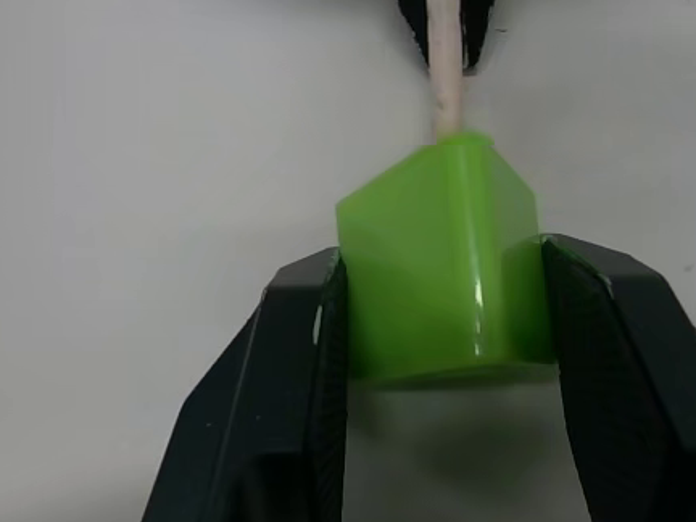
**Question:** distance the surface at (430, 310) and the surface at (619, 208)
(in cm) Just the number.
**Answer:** 4.4

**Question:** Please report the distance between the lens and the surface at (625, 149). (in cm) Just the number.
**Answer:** 10.5

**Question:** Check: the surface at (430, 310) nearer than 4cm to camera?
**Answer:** No.

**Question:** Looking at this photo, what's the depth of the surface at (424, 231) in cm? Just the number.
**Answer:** 8.4

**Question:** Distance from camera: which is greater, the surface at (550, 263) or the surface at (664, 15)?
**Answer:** surface at (664, 15)

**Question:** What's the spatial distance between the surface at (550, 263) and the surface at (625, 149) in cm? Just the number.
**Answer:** 3.3

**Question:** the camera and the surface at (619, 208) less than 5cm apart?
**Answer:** No.

